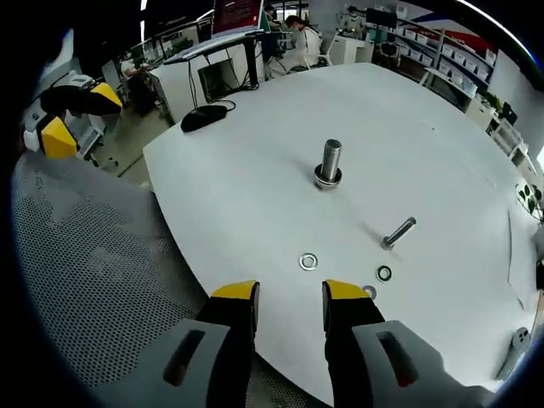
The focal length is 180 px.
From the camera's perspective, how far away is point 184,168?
0.873ft

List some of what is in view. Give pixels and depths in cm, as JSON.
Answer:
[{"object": "thinner bolt", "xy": [397, 232], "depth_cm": 15.2}, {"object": "black mouse", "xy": [202, 117], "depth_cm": 32.5}, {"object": "white table", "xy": [255, 195], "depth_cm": 22.6}, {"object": "thick threaded stud", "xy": [329, 161], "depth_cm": 19.2}]

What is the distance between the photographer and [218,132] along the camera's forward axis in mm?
316

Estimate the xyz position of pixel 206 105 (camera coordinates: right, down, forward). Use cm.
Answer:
(-17.3, -22.1, 34.2)

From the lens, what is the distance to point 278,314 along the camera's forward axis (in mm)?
148

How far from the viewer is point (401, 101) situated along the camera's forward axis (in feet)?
1.264

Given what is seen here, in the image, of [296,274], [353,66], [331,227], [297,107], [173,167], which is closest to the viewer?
[296,274]

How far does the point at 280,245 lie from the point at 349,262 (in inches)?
3.06

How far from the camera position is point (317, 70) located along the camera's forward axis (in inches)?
20.36

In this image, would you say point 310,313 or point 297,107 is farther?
point 297,107

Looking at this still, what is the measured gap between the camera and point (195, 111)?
326mm

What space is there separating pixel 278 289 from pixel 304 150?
201 mm

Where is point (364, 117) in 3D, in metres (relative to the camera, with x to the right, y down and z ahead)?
(0.178, -0.179, 0.320)

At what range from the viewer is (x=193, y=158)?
279 millimetres

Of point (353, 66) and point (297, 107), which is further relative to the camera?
point (353, 66)

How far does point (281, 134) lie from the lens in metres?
0.293

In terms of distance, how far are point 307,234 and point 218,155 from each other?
194 mm

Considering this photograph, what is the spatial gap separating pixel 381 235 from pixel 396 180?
0.100m
